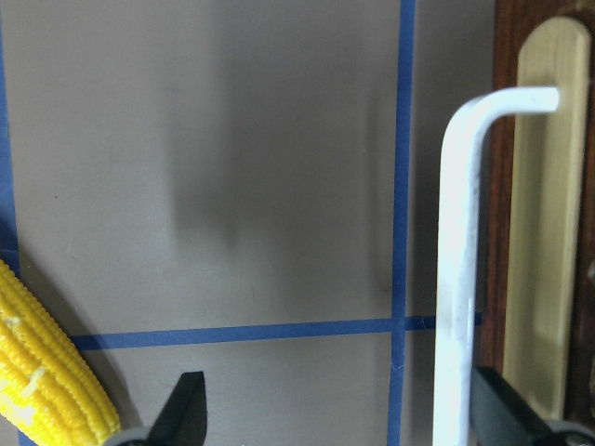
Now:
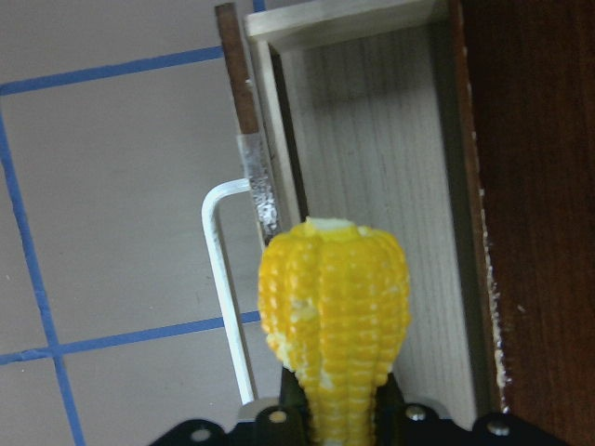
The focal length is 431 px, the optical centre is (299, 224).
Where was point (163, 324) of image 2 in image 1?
[194, 326]
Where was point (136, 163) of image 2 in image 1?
[202, 83]
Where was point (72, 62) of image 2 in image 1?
out of view
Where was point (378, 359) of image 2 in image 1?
moved
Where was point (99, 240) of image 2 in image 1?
[123, 187]
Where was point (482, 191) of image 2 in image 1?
out of view
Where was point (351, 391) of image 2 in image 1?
moved
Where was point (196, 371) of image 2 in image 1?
[229, 398]
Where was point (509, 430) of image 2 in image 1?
on the gripper
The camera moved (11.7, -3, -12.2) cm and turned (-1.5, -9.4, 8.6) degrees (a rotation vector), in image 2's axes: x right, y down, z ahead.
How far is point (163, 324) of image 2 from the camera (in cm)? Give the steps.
In image 1: (194, 326)
Lens distortion: small
Corrected for the turn = (194, 326) rotated by (1.5, 9.4, -8.6) degrees = (282, 321)
Shift in x = 282 - 163 = 119 px
Pixels from centre = 282 - 299 = -17 px
Depth = (focal length * move right - pixels from centre * move ahead) / shift = (431 * 11.7 - (-17) * (-12.2)) / 119 = (5042.7 - 207.4) / 119 = 4835.3 / 119 = 40.6 cm
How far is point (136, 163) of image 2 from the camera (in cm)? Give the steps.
In image 1: (202, 83)
Lens distortion: small
Corrected for the turn = (202, 83) rotated by (1.5, 9.4, -8.6) degrees = (253, 85)
Shift in x = 253 - 136 = 117 px
Pixels from centre = 253 - 299 = -46 px
Depth = (focal length * move right - pixels from centre * move ahead) / shift = (431 * 11.7 - (-46) * (-12.2)) / 117 = (5042.7 - 561.2) / 117 = 4481.5 / 117 = 38.3 cm
